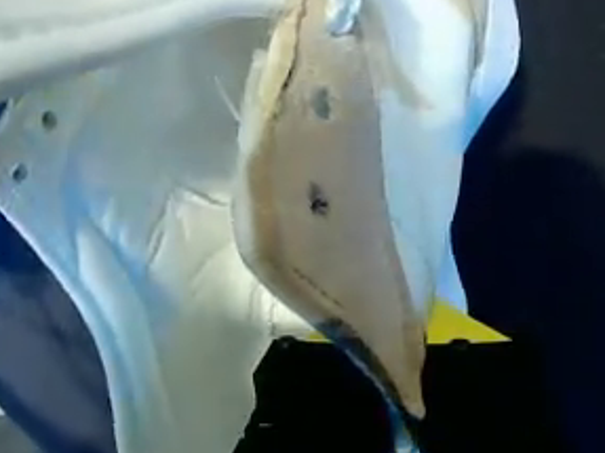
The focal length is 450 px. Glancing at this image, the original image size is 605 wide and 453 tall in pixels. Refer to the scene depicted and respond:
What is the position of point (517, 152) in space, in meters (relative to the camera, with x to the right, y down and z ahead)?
(0.097, -0.032, 0.182)

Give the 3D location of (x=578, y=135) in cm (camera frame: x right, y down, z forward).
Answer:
(12.4, -3.8, 16.9)

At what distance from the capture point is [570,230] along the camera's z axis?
0.174 meters

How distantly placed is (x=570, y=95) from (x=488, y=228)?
0.242ft

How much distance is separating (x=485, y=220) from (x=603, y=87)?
0.279 feet

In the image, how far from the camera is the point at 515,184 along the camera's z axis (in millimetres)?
183

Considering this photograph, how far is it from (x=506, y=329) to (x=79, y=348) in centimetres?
30.2

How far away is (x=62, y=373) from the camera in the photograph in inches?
12.88

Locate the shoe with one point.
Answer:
(167,100)

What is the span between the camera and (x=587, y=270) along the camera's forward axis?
17.2 cm

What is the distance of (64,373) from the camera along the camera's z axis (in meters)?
0.326

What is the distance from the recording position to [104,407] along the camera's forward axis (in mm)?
307

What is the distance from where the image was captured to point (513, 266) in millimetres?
186

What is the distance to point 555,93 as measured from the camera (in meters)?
0.172
